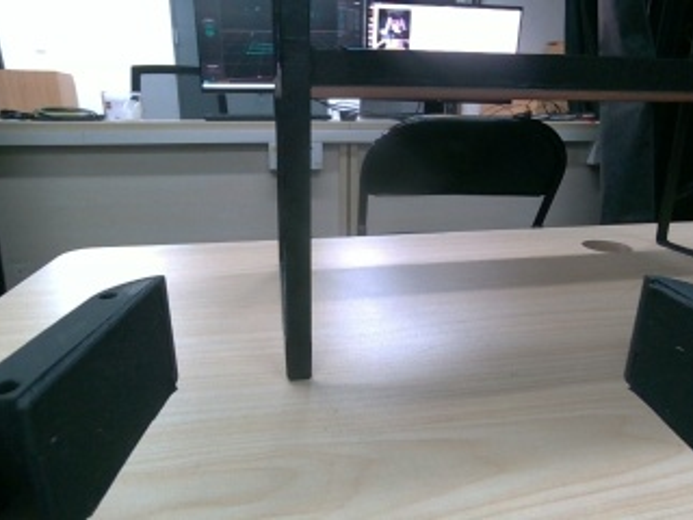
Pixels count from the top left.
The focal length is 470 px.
The range from the camera to the spot at <587, 189> is 1.63 metres.
The range from the camera to the spot at <202, 83> is 1.70 metres.
The range from the camera to the spot at <481, 434> is 0.23 metres.
The range from the camera to the spot at <53, 178> is 1.32 metres.
The range from the camera to the spot at <154, 126> is 1.32 metres.
